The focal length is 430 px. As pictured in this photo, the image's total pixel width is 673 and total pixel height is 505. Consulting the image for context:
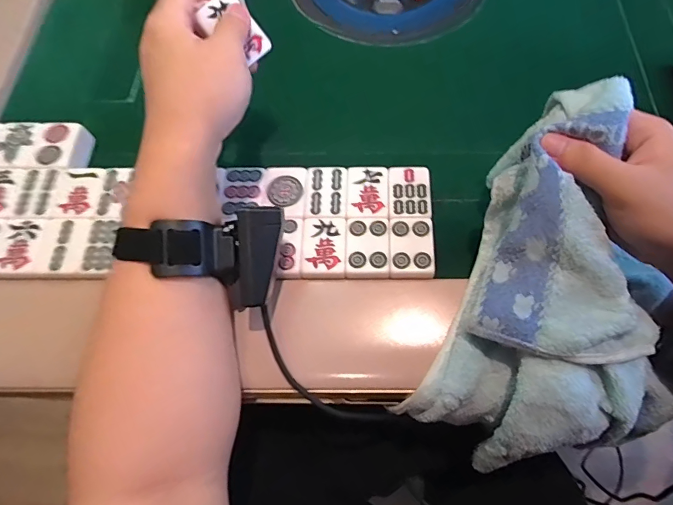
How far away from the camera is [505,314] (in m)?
0.280

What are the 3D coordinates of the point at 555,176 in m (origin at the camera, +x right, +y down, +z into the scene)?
(0.137, -0.047, 0.259)

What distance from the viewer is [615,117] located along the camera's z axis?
253 mm

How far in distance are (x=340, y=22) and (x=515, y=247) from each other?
0.358 m

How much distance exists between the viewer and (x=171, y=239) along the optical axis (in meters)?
0.278

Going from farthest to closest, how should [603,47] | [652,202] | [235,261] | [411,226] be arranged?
[603,47]
[411,226]
[235,261]
[652,202]

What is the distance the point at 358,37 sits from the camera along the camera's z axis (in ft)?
1.598

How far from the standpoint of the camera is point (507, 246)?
0.286 m

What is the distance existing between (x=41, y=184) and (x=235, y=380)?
0.251 m

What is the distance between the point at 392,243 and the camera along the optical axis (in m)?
0.351

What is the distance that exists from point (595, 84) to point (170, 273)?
0.302m

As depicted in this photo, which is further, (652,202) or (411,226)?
(411,226)

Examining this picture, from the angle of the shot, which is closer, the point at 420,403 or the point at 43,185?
the point at 420,403

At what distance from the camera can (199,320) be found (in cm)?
29.0

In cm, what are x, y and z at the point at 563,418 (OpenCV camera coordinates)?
(15.3, 11.2, 28.0)

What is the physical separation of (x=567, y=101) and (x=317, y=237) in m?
0.208

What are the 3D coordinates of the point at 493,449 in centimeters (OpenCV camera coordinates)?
(12.3, 15.5, 33.0)

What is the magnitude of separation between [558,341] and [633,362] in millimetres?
59

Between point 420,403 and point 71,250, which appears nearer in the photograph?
point 420,403

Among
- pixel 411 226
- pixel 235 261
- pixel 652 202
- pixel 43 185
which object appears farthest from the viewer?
pixel 43 185

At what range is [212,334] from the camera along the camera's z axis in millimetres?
298

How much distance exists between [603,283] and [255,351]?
25.3 centimetres

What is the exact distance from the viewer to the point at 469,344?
0.311 meters
